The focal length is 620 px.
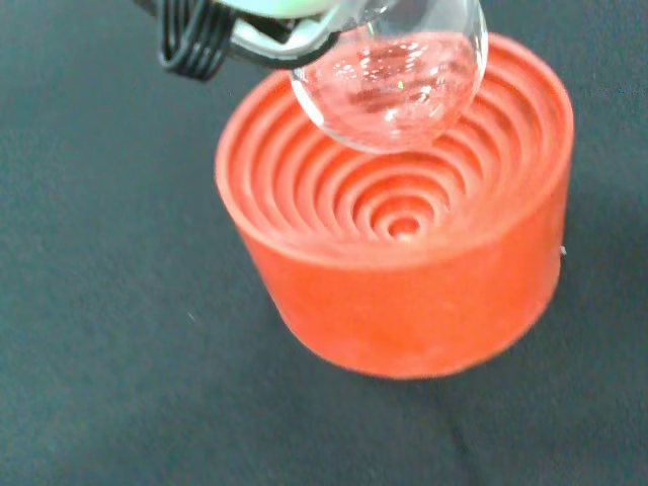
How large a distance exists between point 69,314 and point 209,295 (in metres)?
0.050

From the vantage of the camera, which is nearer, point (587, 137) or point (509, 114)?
point (509, 114)

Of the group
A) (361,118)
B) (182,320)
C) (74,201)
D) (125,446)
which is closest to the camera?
(361,118)

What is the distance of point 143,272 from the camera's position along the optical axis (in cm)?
22.0

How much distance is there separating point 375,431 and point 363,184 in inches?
2.86

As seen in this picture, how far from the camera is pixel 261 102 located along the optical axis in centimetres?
18.6

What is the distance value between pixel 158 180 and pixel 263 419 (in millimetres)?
115

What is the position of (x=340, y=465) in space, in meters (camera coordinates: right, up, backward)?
(0.004, -0.059, -0.165)

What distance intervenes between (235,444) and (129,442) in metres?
0.032

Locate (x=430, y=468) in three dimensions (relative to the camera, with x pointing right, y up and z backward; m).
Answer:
(0.027, -0.058, -0.160)

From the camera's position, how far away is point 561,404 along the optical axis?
164 millimetres

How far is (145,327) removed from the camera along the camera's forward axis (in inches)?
8.07

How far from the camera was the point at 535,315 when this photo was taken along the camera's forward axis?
17.5 centimetres

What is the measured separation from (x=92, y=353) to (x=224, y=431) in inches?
2.21

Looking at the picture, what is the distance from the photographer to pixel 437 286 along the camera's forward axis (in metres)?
0.144

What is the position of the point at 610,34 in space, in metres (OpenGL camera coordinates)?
(0.113, 0.084, -0.249)

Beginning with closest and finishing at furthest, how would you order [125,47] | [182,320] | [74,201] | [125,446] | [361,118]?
[361,118] < [125,446] < [182,320] < [74,201] < [125,47]

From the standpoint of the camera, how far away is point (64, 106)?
0.291 metres

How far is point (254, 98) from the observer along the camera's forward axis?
186mm

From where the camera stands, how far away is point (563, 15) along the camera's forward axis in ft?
0.861

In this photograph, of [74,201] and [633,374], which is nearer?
[633,374]

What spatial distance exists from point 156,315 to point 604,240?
0.145 m

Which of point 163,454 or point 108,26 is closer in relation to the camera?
point 163,454
